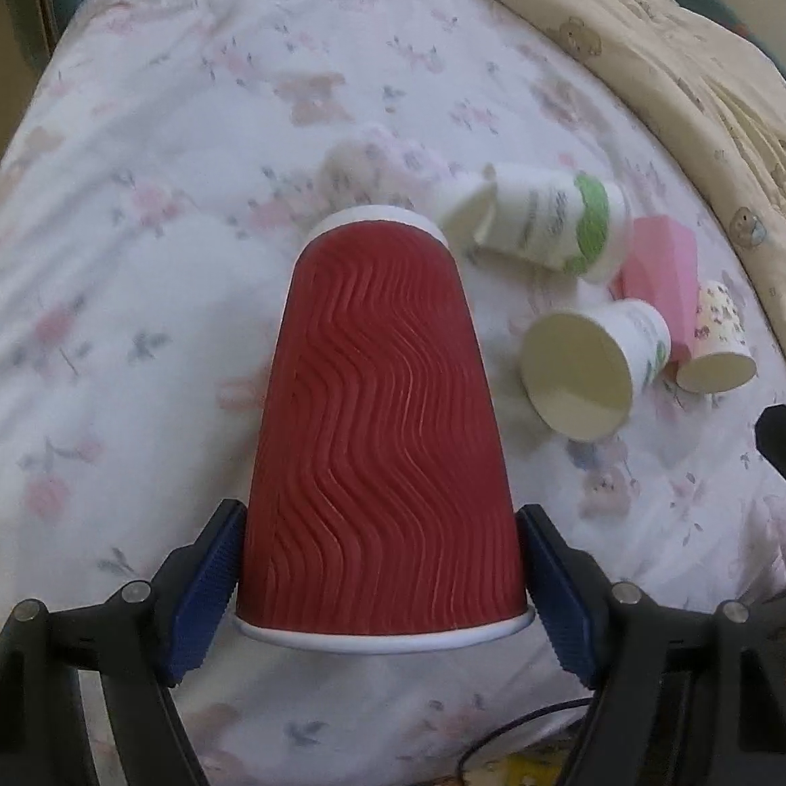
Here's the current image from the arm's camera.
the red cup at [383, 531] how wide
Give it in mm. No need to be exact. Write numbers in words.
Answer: Sixty-six millimetres
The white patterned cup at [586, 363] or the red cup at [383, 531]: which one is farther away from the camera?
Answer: The white patterned cup
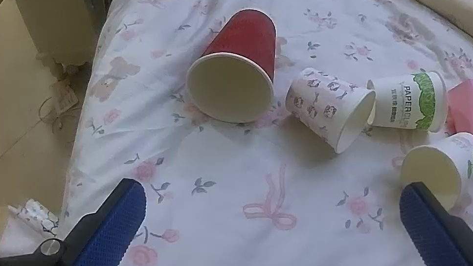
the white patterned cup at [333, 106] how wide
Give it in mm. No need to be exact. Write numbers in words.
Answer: Fifty-six millimetres
